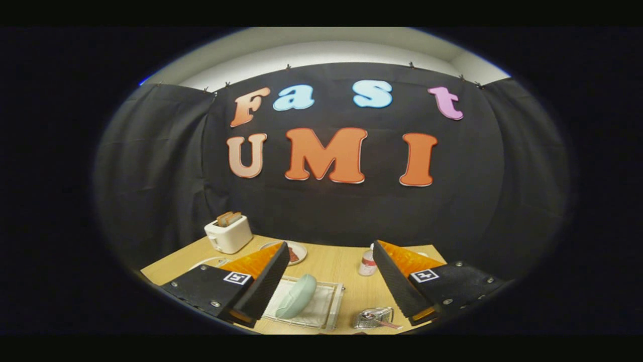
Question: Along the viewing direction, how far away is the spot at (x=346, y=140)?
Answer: 61.5 centimetres

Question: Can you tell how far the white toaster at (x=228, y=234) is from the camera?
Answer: 53.9 centimetres

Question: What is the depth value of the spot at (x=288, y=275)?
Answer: 51.7 centimetres

